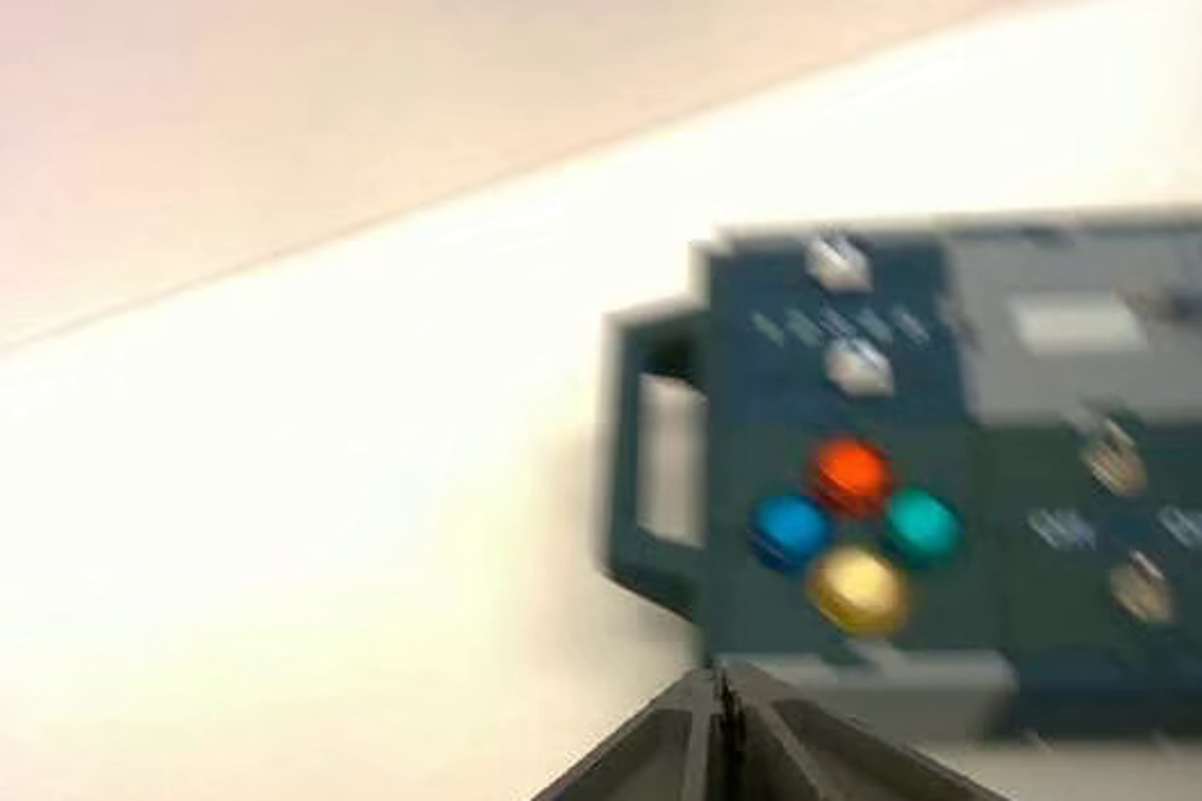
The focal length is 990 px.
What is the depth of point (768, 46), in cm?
59.0
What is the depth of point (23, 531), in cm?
50.6
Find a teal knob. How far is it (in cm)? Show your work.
Position in the image: (920, 522)
Endpoints: (889, 498), (947, 556)
Apparent size = sqrt((947 - 889)^2 + (556 - 498)^2) = 82 px
True size ≈ 2.9 cm
Distance from the camera = focal length * true size / apparent size = 990 * 2.9 / 82 = 35.0 cm
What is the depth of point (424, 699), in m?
0.444
